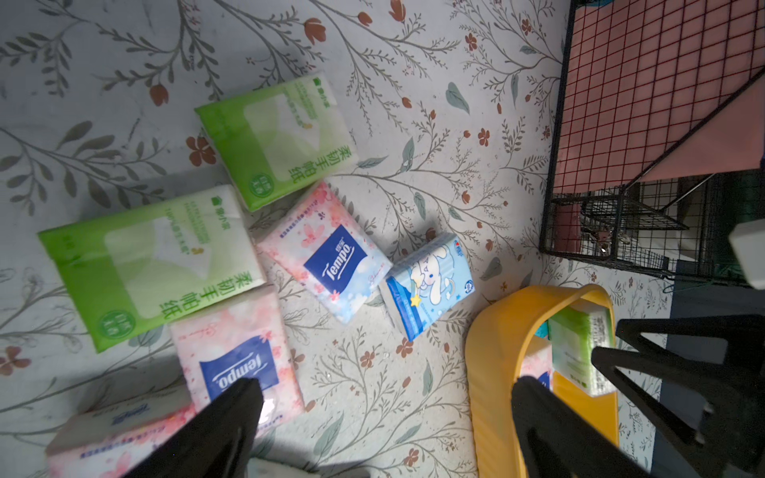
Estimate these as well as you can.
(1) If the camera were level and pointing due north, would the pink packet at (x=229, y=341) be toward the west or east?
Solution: West.
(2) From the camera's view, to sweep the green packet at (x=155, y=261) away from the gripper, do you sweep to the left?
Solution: Yes.
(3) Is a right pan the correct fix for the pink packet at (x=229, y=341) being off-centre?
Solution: No.
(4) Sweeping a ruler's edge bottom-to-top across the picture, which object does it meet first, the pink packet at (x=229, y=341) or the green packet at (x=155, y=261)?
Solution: The pink packet.
